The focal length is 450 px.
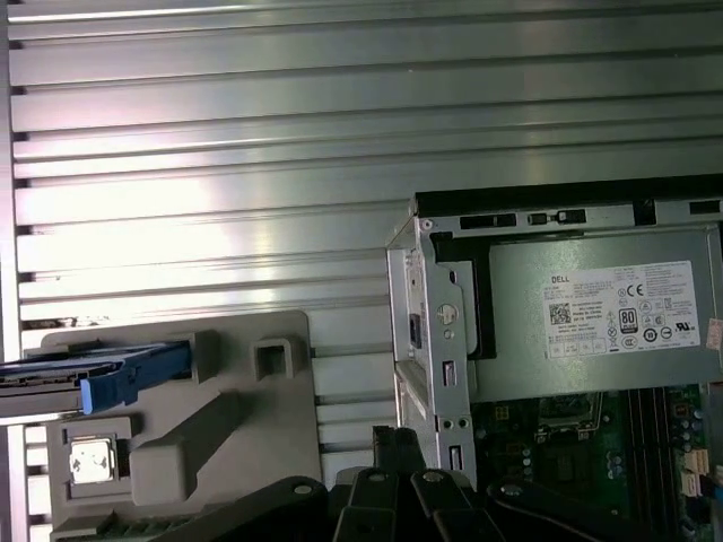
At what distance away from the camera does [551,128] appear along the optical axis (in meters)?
0.385

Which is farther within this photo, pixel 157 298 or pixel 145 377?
pixel 157 298

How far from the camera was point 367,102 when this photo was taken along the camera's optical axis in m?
0.381

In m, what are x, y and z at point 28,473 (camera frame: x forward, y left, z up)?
(0.364, 0.274, -0.162)

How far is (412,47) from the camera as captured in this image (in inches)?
15.11

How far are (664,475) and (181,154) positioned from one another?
47.4 cm

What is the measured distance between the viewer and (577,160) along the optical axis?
0.384 m

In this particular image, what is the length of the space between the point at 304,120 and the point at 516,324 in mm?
257

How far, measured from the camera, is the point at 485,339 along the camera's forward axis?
0.674ft

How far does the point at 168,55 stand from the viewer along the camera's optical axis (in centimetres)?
37.9

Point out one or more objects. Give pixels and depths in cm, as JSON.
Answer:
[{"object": "grey holder block", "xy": [243, 435], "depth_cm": 36.3}, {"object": "disk", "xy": [78, 376], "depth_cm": 21.6}]

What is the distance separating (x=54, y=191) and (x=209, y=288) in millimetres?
155

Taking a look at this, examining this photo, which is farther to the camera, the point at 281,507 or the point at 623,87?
the point at 623,87

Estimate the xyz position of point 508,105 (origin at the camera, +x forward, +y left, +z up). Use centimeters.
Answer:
(38.4, -12.8, 14.8)

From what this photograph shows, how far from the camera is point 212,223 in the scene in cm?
37.5

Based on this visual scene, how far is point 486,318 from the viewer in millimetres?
206

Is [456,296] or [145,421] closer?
[456,296]

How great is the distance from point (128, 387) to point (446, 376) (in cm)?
16.6
